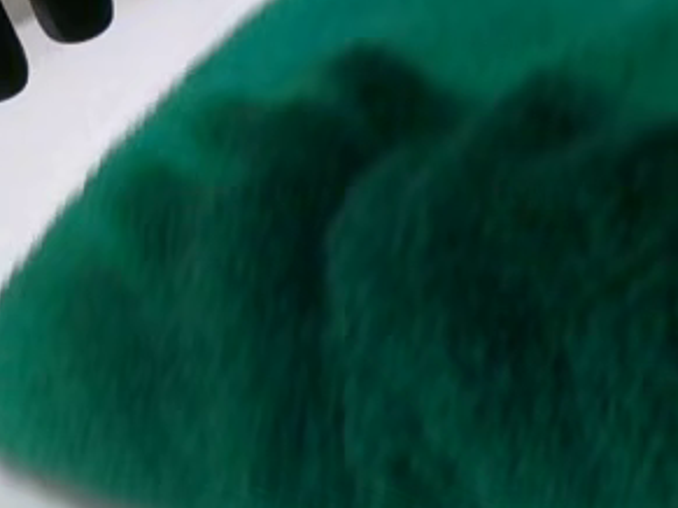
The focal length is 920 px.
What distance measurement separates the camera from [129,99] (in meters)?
0.406

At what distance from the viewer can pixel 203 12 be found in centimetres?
48.0

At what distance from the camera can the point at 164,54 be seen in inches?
17.41

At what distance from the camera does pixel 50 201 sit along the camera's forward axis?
1.108ft
